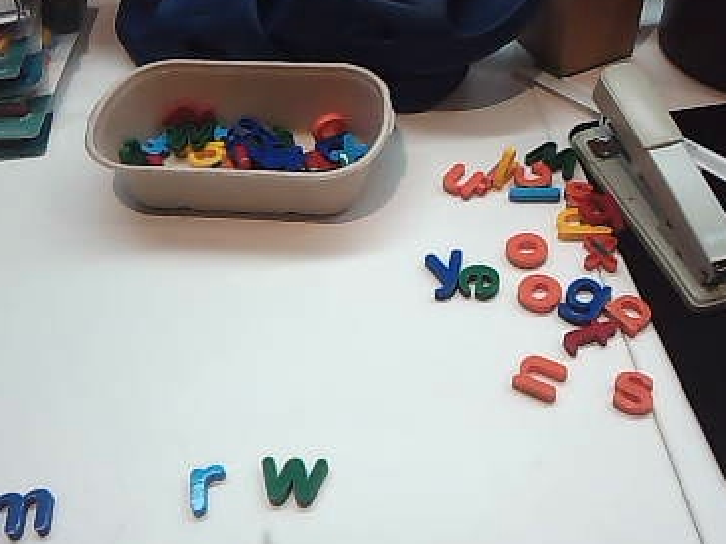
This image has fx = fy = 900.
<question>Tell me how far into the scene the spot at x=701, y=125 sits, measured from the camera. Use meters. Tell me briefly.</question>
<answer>The camera sees the spot at x=701, y=125 at a depth of 0.600 meters.</answer>
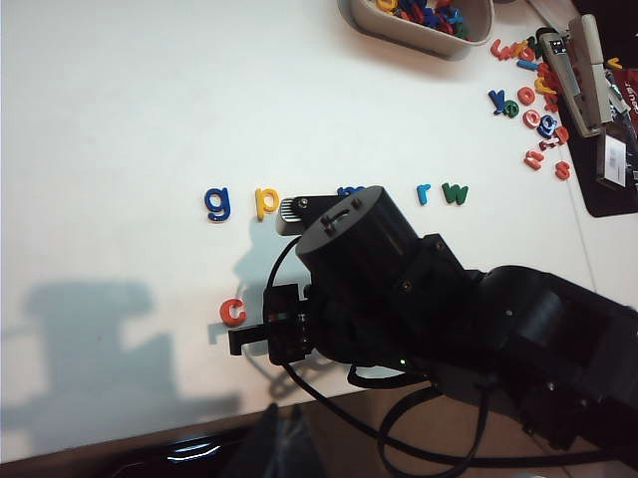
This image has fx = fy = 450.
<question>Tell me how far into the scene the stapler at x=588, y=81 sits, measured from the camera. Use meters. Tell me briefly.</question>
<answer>The camera sees the stapler at x=588, y=81 at a depth of 0.608 meters.</answer>
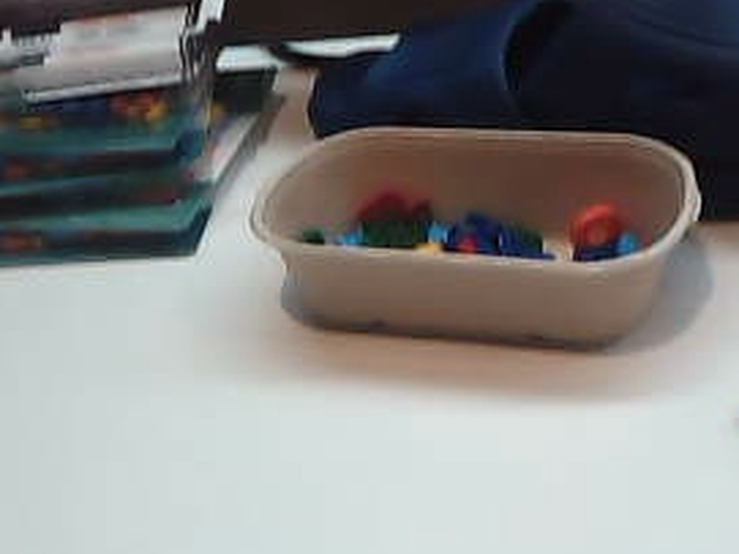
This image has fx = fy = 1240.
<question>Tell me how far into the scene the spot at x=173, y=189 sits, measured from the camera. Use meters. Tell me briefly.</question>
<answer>The camera sees the spot at x=173, y=189 at a depth of 0.640 meters.</answer>
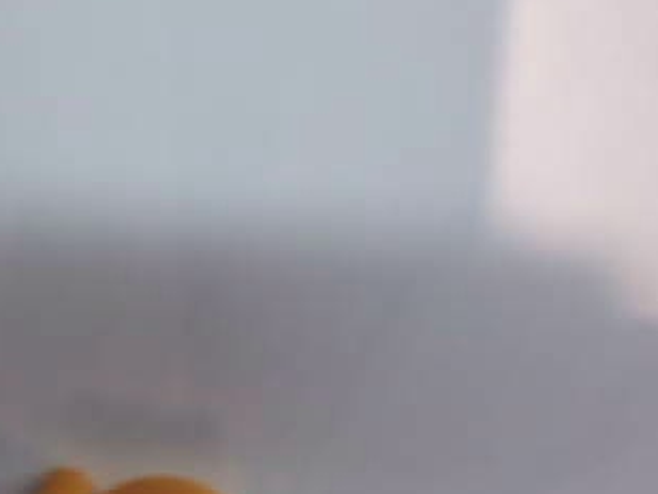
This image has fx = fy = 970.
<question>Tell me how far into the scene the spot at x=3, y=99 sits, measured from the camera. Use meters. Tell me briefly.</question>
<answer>The camera sees the spot at x=3, y=99 at a depth of 0.082 meters.</answer>
